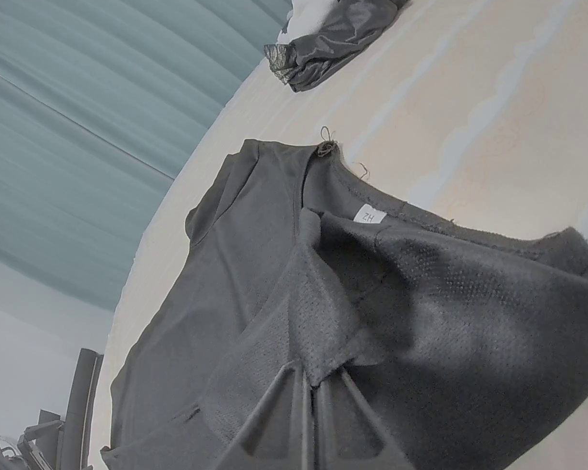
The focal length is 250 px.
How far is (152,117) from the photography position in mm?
1334

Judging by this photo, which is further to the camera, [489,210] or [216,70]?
[216,70]

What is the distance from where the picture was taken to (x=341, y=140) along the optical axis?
0.636ft

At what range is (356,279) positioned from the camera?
4.70 inches

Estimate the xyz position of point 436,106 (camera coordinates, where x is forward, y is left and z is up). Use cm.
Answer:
(13.0, -8.8, 8.0)

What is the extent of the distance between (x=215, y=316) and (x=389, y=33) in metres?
0.345

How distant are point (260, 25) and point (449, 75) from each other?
157.9 cm

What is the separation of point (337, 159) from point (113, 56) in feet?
5.601

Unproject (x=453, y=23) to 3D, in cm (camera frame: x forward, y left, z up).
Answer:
(14.5, -13.2, 17.9)

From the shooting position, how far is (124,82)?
1.173m

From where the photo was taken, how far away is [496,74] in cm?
10.2

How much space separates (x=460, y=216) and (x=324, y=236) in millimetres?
68

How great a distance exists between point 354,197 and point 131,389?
1.505 feet

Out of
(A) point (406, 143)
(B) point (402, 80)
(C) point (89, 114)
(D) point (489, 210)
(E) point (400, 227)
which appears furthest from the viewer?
(C) point (89, 114)

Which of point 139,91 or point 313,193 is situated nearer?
point 313,193

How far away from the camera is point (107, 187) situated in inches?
58.76

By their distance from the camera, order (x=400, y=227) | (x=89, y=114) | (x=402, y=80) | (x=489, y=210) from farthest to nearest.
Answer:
(x=89, y=114)
(x=402, y=80)
(x=400, y=227)
(x=489, y=210)

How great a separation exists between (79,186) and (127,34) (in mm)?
1046

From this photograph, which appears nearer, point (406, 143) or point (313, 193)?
point (406, 143)

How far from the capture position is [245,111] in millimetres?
600

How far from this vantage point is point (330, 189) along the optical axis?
0.563 feet

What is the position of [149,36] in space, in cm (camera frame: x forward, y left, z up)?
(106.7, 83.1, 111.5)

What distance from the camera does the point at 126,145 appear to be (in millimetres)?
1382
